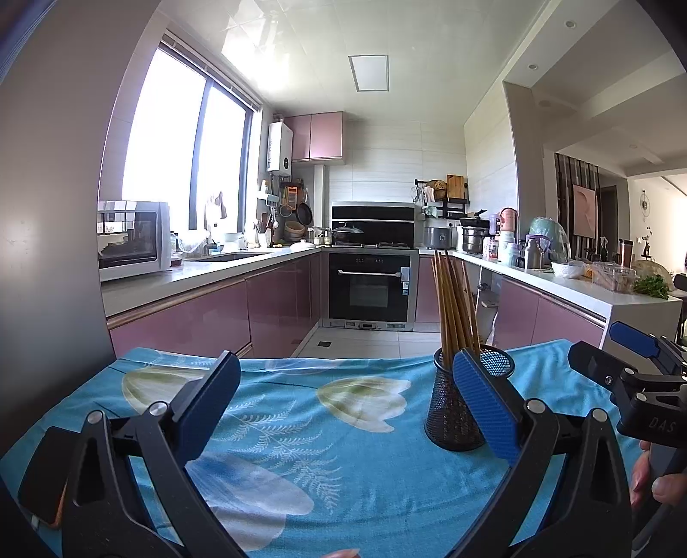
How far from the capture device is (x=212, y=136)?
170.9cm

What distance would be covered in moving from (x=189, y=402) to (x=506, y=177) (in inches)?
88.41

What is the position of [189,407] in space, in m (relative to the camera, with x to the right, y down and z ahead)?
(-0.052, 0.043, 0.068)

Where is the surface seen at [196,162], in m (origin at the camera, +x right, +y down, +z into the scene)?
(-1.071, -0.819, 1.540)

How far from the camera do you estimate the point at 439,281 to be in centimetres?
30.7

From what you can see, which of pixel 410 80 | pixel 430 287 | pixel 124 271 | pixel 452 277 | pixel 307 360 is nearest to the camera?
pixel 452 277

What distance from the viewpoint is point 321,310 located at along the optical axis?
2599 mm

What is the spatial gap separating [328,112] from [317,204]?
1.087 m

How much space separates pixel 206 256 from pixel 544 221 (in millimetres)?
2169

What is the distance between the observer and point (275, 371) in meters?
0.379

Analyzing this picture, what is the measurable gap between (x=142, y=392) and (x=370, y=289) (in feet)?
7.518

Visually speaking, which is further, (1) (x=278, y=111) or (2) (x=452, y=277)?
(1) (x=278, y=111)

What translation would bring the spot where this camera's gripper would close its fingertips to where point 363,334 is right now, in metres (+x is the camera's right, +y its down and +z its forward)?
(0.159, 0.509, 2.331)

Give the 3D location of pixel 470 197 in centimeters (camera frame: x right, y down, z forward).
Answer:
(139.1, -89.3, 262.9)

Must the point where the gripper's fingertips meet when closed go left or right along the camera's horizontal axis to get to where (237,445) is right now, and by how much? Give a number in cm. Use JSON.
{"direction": "left", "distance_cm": 11.7}

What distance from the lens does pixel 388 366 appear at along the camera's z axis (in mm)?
417

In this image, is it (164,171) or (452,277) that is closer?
(452,277)

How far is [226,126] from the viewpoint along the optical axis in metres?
1.863

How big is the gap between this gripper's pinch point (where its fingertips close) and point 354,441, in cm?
19.0

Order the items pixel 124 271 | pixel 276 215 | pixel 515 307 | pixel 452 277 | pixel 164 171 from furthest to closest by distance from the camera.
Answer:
pixel 276 215, pixel 164 171, pixel 515 307, pixel 124 271, pixel 452 277

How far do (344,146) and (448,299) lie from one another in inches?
106.67

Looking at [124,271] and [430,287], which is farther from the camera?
[430,287]

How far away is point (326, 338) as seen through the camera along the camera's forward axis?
7.704ft

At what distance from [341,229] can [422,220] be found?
0.932m

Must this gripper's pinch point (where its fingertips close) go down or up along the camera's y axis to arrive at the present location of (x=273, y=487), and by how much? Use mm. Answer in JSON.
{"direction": "down", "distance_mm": 157}

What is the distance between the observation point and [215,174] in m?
1.852

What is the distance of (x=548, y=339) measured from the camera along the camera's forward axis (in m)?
0.760
